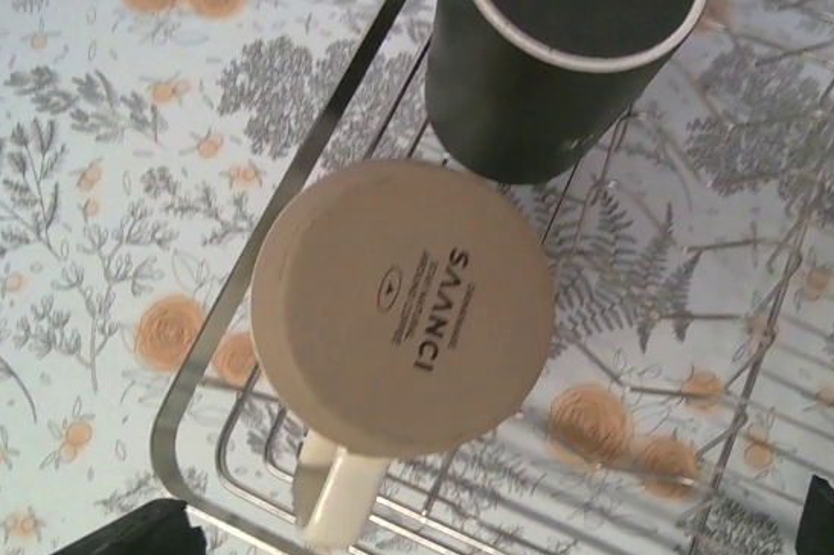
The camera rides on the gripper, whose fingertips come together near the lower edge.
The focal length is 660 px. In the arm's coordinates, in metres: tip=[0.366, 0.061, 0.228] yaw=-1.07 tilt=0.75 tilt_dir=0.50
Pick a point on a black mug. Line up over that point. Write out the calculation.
Black mug: at (572, 2)
Going straight down, the gripper lands at: (522, 512)
Offset right in the picture ≈ 0.018 m
Offset up in the picture ≈ 0.147 m
Picture right, in the arm's axes = (cos(yaw), sin(yaw)) = (cos(-1.07), sin(-1.07)) = (0.480, -0.877)
Picture up, in the arm's axes = (-sin(yaw), cos(yaw)) = (0.877, 0.480)
Move = offset right × picture right + offset up × picture up = 0.018 × (0.480, -0.877) + 0.147 × (0.877, 0.480) = (0.138, 0.055) m
Goal = tip + move = (0.366, 0.061) + (0.138, 0.055) = (0.504, 0.116) m
Length of the move = √(0.138² + 0.055²) = 0.149 m
Lined up to begin with (within 0.02 m)? 0.149 ≥ 0.02, so no
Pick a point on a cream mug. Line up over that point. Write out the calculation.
Cream mug: at (401, 276)
Going straight down, the gripper lands at: (522, 512)
Offset right in the picture ≈ -0.032 m
Offset up in the picture ≈ 0.066 m
Picture right, in the arm's axes = (cos(yaw), sin(yaw)) = (cos(-1.07), sin(-1.07)) = (0.480, -0.877)
Picture up, in the arm's axes = (-sin(yaw), cos(yaw)) = (0.877, 0.480)
Move = offset right × picture right + offset up × picture up = -0.032 × (0.480, -0.877) + 0.066 × (0.877, 0.480) = (0.043, 0.060) m
Goal = tip + move = (0.366, 0.061) + (0.043, 0.060) = (0.409, 0.121) m
Length of the move = √(0.043² + 0.060²) = 0.074 m
Lined up to begin with (within 0.02 m)? 0.074 ≥ 0.02, so no
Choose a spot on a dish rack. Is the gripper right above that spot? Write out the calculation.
Dish rack: at (729, 224)
Going straight down, the gripper lands at: (522, 512)
Offset right in the picture ≈ 0.108 m
Offset up in the picture ≈ 0.138 m
Picture right, in the arm's axes = (cos(yaw), sin(yaw)) = (cos(-1.07), sin(-1.07)) = (0.480, -0.877)
Picture up, in the arm's axes = (-sin(yaw), cos(yaw)) = (0.877, 0.480)
Move = offset right × picture right + offset up × picture up = 0.108 × (0.480, -0.877) + 0.138 × (0.877, 0.480) = (0.173, -0.028) m
Goal = tip + move = (0.366, 0.061) + (0.173, -0.028) = (0.539, 0.033) m
Length of the move = √(0.173² + (-0.028)²) = 0.175 m
Lined up (within 0.02 m)? 0.175 ≥ 0.02, so no
